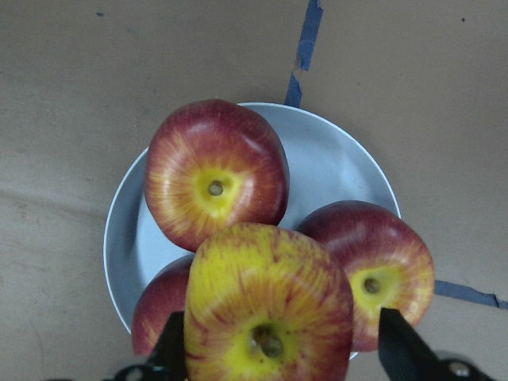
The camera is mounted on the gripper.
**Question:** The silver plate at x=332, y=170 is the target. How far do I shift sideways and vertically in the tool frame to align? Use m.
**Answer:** 0.036m to the right / 0.063m up

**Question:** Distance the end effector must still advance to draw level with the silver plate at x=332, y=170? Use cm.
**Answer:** about 8.2cm

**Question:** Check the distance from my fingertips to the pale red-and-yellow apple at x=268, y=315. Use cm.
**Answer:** about 4.7cm

